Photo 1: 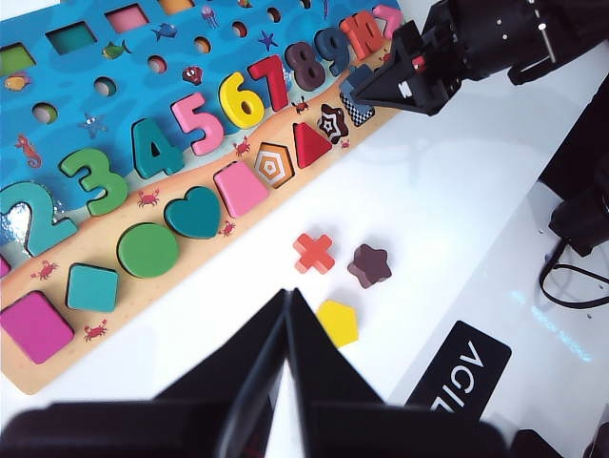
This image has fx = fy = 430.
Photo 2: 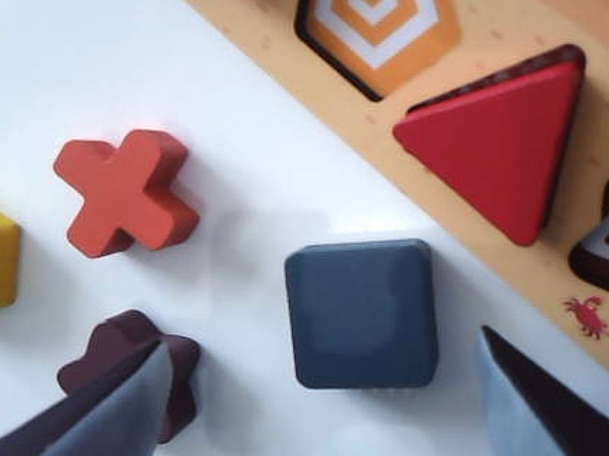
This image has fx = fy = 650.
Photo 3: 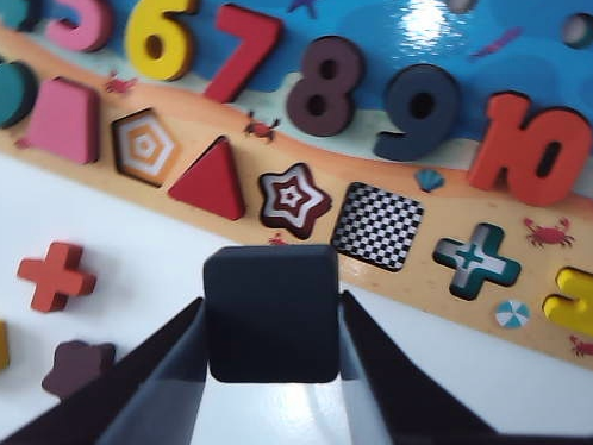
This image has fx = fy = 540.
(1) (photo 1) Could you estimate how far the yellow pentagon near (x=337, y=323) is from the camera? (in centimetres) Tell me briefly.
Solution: I'd say 29.7 centimetres.
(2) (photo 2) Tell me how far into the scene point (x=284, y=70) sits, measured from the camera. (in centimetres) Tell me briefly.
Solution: About 14.8 centimetres from the camera.
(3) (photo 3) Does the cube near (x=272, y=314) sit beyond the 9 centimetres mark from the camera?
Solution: Yes
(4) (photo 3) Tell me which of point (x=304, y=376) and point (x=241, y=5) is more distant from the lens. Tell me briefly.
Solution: point (x=241, y=5)
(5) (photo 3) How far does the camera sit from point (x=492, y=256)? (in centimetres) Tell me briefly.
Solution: Approximately 23.2 centimetres.
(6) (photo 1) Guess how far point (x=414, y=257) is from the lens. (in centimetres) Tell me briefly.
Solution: Close to 35.9 centimetres.
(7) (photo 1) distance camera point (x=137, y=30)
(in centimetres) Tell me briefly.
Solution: Somewhere near 27.1 centimetres.
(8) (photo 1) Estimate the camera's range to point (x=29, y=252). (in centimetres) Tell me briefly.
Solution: 22.7 centimetres or so.
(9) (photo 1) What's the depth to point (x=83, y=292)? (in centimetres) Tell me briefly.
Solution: Somewhere near 23.4 centimetres.
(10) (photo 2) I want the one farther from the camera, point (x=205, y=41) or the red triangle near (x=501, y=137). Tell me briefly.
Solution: Point (x=205, y=41), it's more distant.
